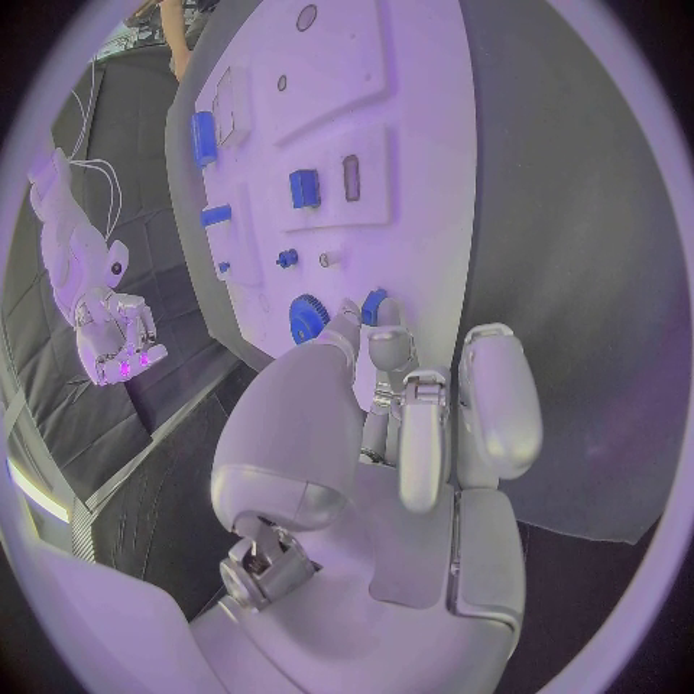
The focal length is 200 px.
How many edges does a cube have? Twelve edges
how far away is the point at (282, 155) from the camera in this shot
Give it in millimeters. 137 millimeters
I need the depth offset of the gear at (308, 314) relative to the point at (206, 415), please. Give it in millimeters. -732 millimeters
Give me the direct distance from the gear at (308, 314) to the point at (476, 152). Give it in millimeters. 171 millimeters
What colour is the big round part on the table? The big round part is blue.
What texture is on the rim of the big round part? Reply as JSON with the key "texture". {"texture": "ridged teeth"}
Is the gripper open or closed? Mostly closed, pinching a small part
